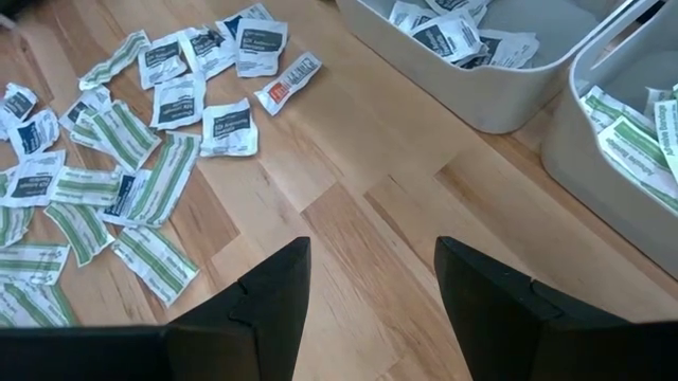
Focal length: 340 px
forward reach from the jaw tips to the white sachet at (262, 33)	0.249 m
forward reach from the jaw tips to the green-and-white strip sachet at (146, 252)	0.140 m
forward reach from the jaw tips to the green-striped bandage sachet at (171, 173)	0.182 m
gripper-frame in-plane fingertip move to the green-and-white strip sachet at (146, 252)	left: 0.168 m, then down: 0.085 m
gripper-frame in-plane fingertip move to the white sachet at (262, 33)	left: 0.087 m, then up: 0.081 m
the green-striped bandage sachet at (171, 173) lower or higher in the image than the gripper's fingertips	higher
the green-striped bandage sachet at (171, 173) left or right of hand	left
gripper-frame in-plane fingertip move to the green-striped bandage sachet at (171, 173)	left: 0.159 m, then down: 0.032 m
